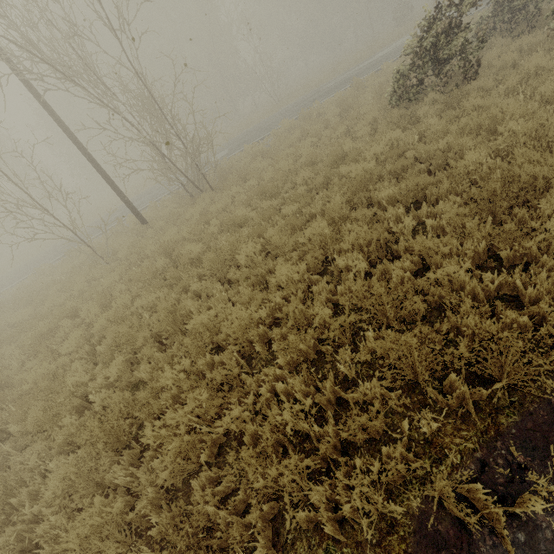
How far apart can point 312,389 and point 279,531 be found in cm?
136

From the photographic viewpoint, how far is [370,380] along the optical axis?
3398 millimetres

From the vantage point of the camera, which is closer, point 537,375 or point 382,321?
point 537,375

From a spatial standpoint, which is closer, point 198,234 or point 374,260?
point 374,260

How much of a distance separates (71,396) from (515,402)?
697 cm

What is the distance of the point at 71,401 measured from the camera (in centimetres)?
528

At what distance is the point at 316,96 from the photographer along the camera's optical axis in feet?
63.0

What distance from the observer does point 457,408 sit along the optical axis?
279 centimetres

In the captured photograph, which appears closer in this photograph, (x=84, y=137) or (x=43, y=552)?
(x=43, y=552)

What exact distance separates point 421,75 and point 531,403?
33.8 feet

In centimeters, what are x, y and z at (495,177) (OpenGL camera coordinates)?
(343, 157, -435)

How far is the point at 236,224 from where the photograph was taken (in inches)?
333

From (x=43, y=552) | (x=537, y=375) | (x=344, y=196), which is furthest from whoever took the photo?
(x=344, y=196)

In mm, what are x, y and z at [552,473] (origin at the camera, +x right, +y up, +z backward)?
(2204, -1568, -2215)

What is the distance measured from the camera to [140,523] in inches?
127

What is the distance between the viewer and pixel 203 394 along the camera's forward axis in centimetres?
369

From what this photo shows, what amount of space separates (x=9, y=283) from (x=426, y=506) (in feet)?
85.8

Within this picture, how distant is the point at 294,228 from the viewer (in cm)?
642

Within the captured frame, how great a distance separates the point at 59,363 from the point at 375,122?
1157 centimetres

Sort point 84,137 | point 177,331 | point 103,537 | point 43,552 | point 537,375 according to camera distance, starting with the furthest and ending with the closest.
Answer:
point 84,137 → point 177,331 → point 43,552 → point 103,537 → point 537,375

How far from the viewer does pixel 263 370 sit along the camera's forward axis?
3889mm
